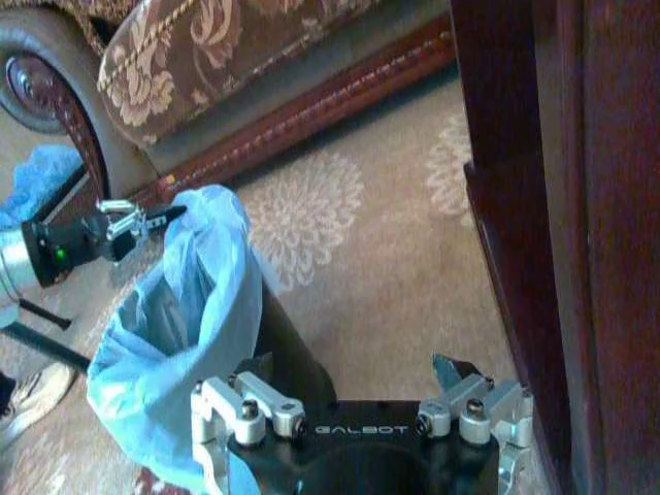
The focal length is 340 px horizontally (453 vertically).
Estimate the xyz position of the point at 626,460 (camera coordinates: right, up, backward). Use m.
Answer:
(0.217, -0.114, -0.247)

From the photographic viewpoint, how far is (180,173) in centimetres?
103.4

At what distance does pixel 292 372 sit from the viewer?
0.46 metres

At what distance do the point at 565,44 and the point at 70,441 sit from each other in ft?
3.40

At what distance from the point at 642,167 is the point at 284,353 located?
38.4 cm

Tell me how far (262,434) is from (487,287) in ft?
1.60

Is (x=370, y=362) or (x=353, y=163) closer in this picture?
(x=370, y=362)

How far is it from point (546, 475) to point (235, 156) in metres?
0.91

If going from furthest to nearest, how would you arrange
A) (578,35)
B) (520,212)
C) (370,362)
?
1. (370,362)
2. (520,212)
3. (578,35)

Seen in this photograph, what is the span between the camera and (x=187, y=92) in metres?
0.82

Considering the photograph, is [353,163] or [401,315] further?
[353,163]

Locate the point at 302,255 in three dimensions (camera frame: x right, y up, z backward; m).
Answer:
(-0.073, -0.002, -0.797)

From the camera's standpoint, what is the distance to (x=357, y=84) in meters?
0.86

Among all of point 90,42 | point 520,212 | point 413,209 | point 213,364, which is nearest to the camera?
point 213,364

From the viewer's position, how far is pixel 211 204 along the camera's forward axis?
0.44 metres

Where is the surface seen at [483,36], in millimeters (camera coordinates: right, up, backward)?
(210, 229, -469)

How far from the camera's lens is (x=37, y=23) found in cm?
85.3

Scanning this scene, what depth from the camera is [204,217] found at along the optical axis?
0.44 metres

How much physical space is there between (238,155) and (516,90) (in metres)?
0.74

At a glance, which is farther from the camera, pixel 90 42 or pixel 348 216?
pixel 90 42

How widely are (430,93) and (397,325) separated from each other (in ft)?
1.90

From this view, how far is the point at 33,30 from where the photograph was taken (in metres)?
0.86

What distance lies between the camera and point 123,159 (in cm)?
102.1
